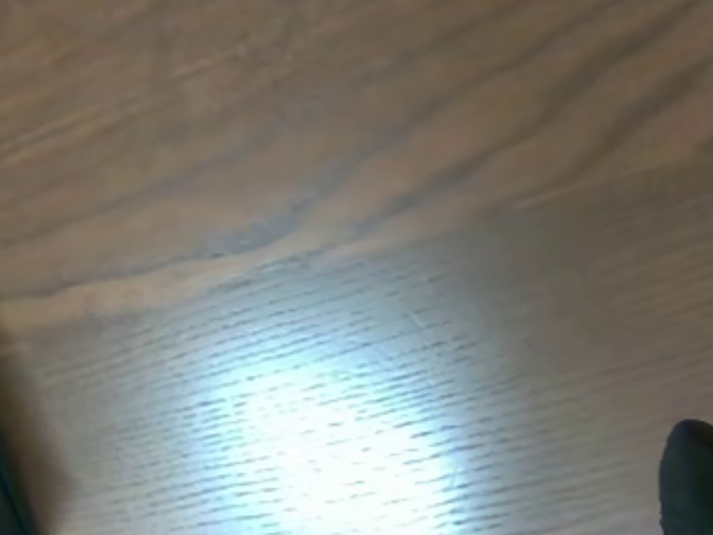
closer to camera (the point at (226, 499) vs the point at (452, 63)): the point at (452, 63)
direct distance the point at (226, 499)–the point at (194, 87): 18.2 centimeters
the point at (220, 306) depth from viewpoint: 28.7 centimeters
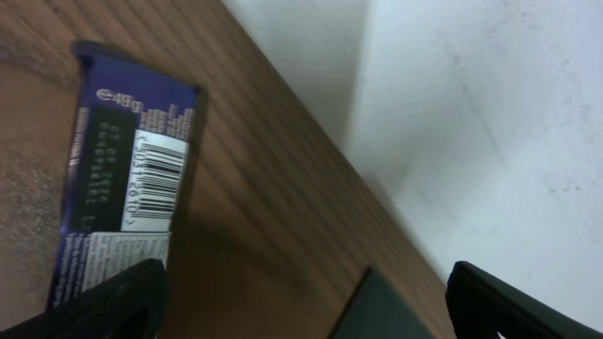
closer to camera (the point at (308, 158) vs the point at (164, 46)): the point at (164, 46)
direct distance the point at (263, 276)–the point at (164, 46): 10.5 centimeters
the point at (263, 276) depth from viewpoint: 13.7 centimeters
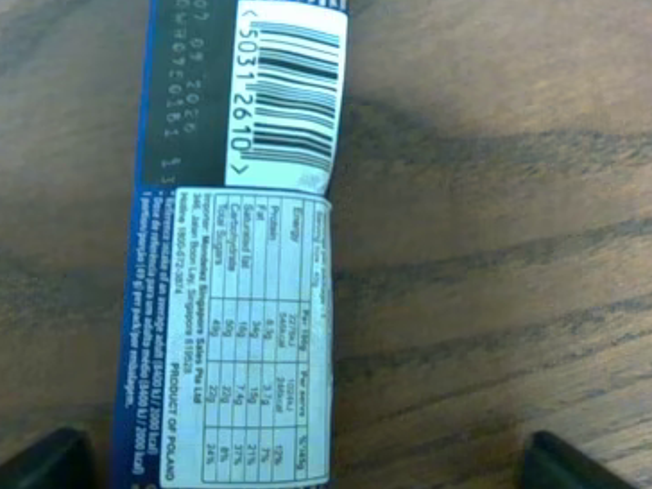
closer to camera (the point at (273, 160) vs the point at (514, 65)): the point at (273, 160)
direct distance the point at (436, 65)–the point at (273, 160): 4.4 centimeters
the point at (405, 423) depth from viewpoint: 10.1 centimeters
